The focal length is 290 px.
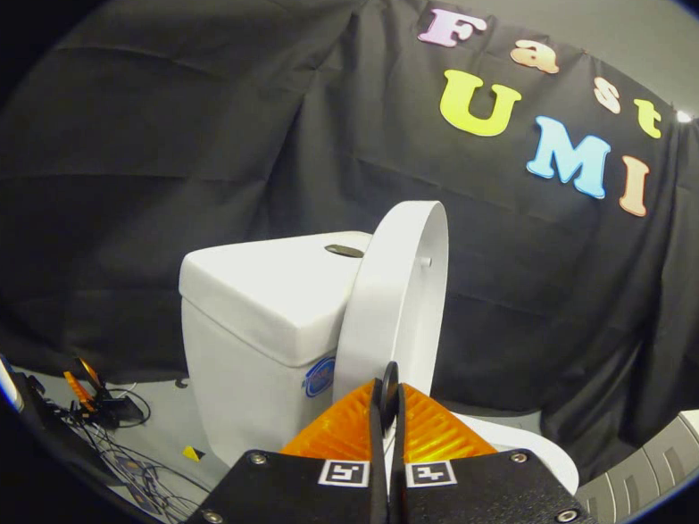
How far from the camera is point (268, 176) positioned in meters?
0.941

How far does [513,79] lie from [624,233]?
902mm

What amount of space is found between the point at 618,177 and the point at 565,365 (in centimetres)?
96.1

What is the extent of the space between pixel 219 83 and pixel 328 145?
1.575 ft

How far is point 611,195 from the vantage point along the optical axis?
31.23 inches

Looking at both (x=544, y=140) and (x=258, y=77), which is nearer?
(x=258, y=77)

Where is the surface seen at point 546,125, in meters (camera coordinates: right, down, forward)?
(0.761, -0.642, 0.849)

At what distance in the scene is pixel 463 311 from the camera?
0.957 m

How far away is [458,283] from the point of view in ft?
3.135

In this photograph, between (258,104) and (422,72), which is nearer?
(258,104)

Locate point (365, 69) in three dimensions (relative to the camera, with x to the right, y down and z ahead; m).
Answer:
(0.026, -0.873, 0.916)

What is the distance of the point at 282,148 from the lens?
3.186ft

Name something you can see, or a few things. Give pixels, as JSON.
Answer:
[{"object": "tank", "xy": [257, 313]}, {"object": "toilet lid", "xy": [393, 295]}]

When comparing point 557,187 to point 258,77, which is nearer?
point 258,77

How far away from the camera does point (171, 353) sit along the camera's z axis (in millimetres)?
766

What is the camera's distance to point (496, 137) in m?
0.910

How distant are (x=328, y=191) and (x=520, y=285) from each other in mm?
783

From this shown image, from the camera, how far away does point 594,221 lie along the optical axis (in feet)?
2.713
